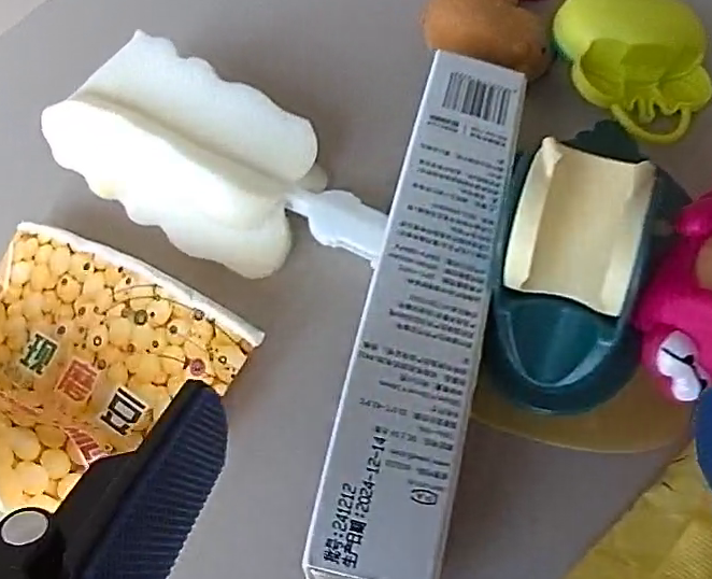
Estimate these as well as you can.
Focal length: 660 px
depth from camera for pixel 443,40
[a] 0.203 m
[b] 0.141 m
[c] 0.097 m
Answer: a
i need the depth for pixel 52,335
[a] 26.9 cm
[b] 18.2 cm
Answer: b
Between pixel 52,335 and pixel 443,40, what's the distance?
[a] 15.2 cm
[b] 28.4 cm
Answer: a
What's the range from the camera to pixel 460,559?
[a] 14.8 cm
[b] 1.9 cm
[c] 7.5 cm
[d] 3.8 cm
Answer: a
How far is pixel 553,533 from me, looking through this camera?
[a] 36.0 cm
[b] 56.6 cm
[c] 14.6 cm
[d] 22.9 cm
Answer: c
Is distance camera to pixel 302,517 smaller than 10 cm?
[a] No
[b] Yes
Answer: a
